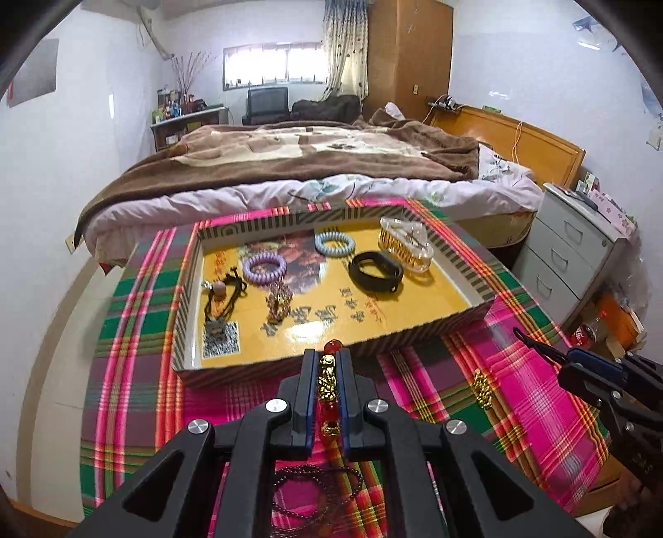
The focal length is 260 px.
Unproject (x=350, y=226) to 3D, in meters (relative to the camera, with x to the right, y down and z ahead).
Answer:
(0.034, -0.097, 0.387)

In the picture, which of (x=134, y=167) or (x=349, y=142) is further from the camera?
(x=349, y=142)

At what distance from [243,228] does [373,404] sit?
0.33 metres

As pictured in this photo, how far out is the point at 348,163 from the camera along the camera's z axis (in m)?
0.86

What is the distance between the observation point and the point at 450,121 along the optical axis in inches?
63.04

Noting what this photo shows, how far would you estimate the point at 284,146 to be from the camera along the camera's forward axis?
102.1 centimetres

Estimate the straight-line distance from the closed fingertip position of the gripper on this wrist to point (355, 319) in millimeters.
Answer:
127

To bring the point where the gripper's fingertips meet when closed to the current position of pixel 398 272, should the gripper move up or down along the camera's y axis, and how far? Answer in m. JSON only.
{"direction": "up", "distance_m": 0.054}

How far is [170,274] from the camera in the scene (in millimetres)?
303

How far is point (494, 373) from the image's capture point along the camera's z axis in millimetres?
209

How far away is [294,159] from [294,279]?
71.9 centimetres

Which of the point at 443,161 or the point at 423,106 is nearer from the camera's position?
the point at 443,161

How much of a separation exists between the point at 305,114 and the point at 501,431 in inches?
104.20

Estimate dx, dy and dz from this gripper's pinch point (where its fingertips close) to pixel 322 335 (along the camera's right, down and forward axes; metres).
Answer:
(-0.006, 0.009, 0.110)

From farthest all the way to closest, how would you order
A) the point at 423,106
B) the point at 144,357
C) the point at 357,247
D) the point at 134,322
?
the point at 423,106 > the point at 357,247 > the point at 134,322 > the point at 144,357

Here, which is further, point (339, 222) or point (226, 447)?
point (339, 222)

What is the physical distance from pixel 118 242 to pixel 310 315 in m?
0.70

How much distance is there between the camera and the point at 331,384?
0.373 ft

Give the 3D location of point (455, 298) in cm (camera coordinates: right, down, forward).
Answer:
(15.5, 1.1, 28.6)

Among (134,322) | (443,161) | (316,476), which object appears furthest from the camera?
(443,161)

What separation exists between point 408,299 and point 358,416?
0.732ft

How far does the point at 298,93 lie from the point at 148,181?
2336mm

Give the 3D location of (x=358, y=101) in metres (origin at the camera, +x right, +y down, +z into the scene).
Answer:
(0.312, -1.991, 2.147)

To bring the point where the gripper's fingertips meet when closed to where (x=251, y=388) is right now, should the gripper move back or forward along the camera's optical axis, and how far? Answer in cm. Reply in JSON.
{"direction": "forward", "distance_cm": 6.8}

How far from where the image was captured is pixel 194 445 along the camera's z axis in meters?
0.06

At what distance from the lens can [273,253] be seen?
0.32 meters

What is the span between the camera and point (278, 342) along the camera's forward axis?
0.23m
